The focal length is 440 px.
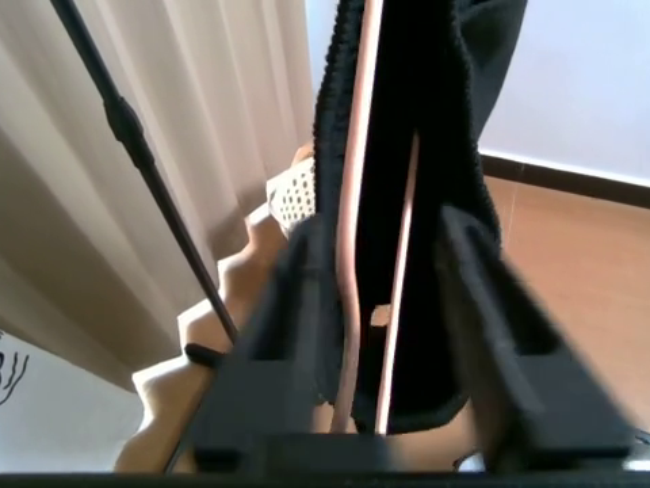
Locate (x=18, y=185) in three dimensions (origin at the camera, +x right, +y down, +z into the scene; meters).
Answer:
(-0.446, -0.086, 0.666)

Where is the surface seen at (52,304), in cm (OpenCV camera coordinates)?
(-52.2, 11.6, 87.4)

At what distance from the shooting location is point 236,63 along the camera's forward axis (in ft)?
3.727

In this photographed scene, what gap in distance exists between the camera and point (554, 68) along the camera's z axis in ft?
4.001

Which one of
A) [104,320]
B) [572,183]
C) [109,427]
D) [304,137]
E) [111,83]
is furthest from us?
[304,137]

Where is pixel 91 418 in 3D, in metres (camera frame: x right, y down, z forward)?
(-0.358, 0.268, 0.697)

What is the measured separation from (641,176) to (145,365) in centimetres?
158.0

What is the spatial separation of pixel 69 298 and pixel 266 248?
662 millimetres

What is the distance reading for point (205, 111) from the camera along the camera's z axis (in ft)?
3.345

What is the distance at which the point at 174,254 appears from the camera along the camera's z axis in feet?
3.679

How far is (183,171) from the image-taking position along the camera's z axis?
3.598ft

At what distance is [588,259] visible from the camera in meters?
1.340

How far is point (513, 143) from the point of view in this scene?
4.776 ft

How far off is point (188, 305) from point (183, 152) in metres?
0.461

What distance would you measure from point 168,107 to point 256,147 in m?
0.444

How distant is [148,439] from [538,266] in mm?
1196

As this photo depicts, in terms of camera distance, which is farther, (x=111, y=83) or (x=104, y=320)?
(x=104, y=320)

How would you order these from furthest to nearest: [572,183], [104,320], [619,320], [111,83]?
1. [572,183]
2. [619,320]
3. [104,320]
4. [111,83]

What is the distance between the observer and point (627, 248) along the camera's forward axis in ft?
4.421

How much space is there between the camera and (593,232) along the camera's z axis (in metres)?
1.401

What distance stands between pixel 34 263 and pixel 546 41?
132.0cm

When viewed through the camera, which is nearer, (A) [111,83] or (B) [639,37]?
(A) [111,83]

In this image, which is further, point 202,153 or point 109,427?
point 202,153
